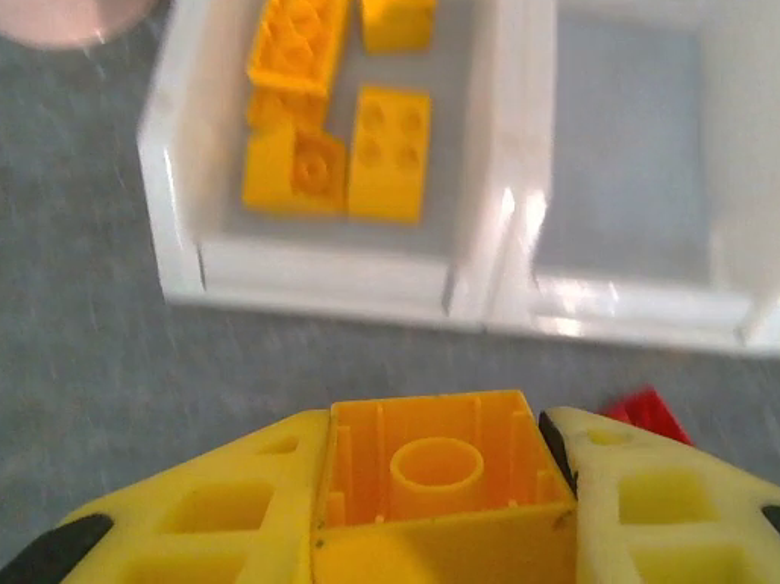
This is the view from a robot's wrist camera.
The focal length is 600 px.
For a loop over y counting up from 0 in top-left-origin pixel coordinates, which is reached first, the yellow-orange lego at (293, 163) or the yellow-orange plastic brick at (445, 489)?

The yellow-orange lego

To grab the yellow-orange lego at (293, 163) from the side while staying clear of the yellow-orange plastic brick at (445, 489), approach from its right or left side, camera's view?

Left

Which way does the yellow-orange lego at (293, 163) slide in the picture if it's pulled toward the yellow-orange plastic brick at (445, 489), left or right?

Right

